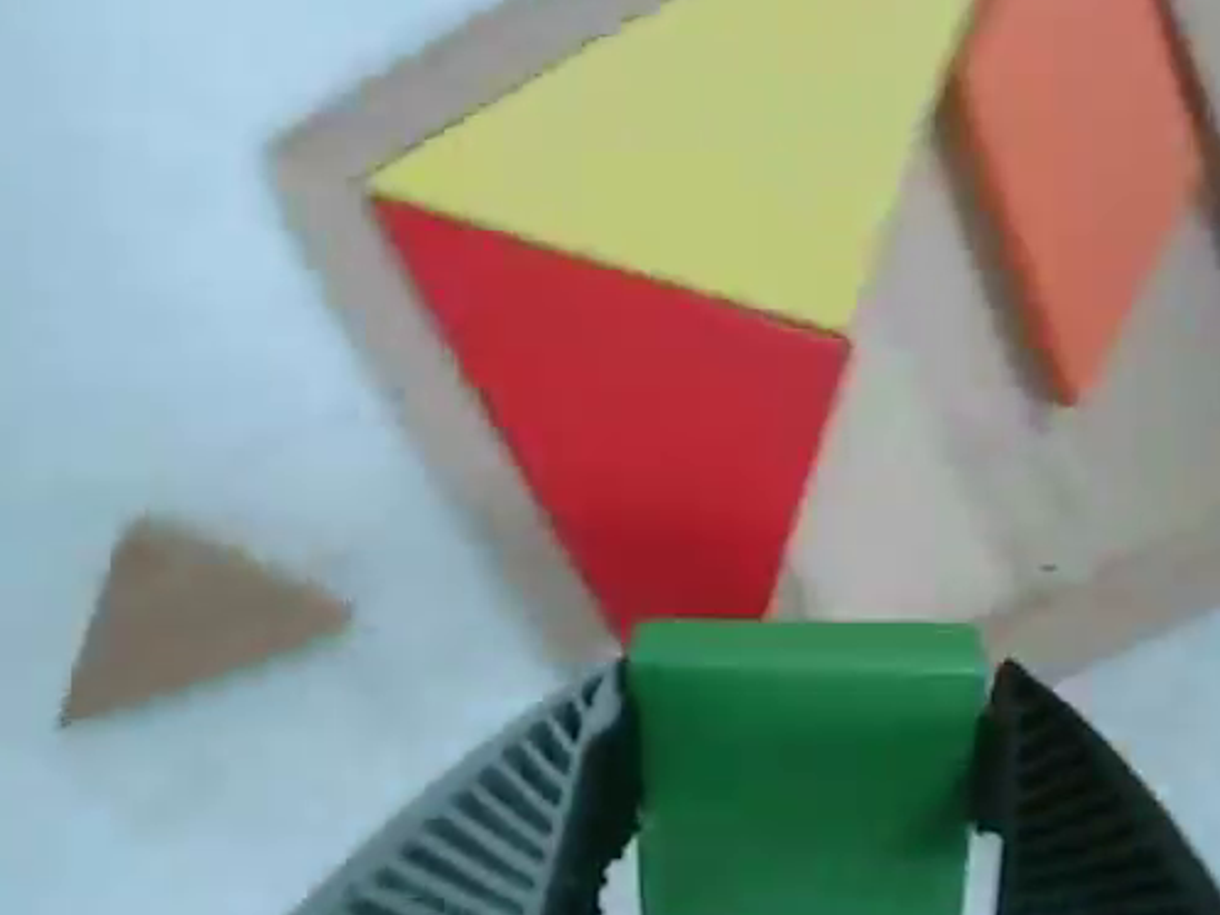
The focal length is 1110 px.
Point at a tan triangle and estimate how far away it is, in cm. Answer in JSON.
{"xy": [190, 614], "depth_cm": 16.7}
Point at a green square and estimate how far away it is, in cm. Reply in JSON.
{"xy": [803, 776], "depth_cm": 12.0}
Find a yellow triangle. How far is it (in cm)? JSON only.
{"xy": [713, 126], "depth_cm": 14.5}
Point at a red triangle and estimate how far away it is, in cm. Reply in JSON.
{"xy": [651, 420], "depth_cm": 15.5}
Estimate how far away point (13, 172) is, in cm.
16.0
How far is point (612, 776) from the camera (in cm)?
11.1
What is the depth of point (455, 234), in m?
0.150
